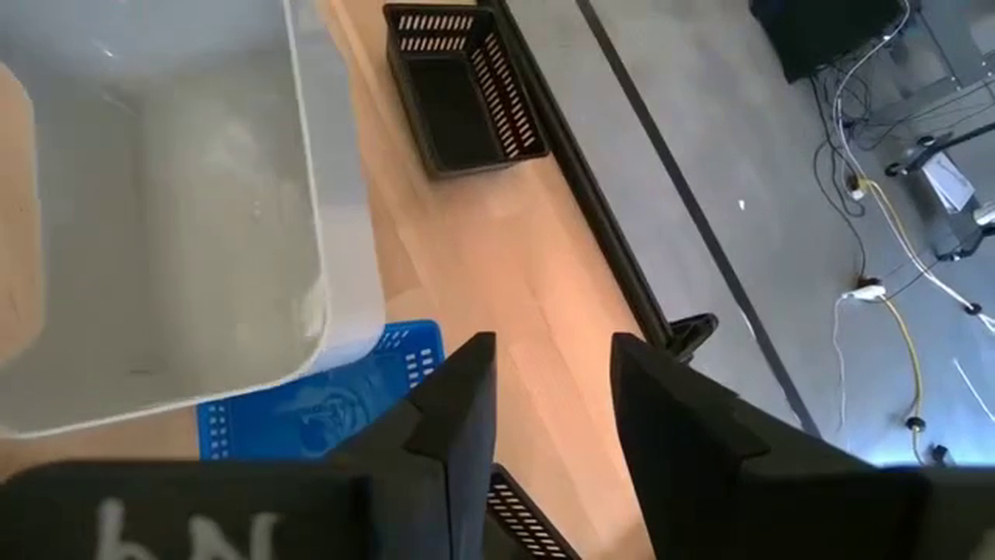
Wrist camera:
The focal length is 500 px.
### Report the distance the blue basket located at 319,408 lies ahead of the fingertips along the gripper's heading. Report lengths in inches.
8.1 in

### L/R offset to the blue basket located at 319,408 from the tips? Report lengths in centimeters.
Left 13.8 cm

